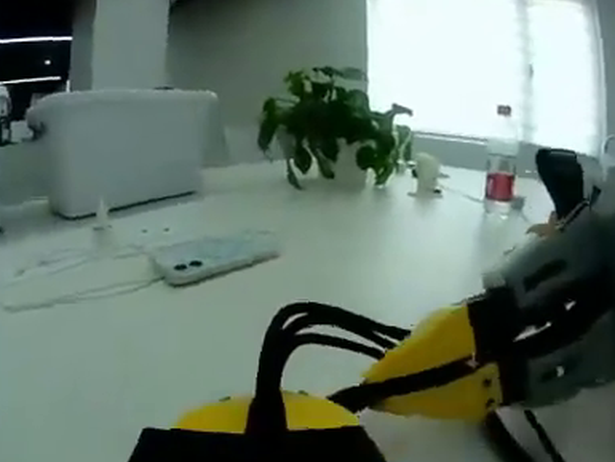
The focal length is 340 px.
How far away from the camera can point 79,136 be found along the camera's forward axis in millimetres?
494

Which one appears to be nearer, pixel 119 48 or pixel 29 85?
pixel 119 48

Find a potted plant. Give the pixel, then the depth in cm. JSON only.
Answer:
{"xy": [328, 128], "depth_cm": 81.9}

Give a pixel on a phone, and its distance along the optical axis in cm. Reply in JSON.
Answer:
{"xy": [210, 259], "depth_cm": 35.4}

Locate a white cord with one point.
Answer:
(72,296)

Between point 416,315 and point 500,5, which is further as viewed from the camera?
point 500,5

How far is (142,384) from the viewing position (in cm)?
18.2

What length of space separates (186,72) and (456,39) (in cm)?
317.0

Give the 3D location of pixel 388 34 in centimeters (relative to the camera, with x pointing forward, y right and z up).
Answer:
(228.2, 68.1, 153.2)

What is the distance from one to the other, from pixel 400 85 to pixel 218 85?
2.079m

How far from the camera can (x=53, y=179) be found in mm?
523

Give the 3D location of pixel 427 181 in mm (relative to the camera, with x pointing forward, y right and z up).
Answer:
(869, 327, 132)

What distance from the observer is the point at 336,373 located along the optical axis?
21.1cm

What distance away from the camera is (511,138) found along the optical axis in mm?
566

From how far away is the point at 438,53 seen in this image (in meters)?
2.103

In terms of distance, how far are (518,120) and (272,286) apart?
2.300m

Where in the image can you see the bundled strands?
(270, 370)

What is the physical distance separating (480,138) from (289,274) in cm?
224.1

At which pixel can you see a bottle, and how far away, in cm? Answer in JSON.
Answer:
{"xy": [500, 167], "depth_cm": 58.1}

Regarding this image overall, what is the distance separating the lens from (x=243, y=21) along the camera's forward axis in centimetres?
303.1

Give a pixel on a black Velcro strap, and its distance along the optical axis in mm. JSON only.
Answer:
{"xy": [179, 456], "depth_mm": 60}

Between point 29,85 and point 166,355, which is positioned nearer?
point 166,355

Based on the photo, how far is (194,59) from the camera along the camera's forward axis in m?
3.568
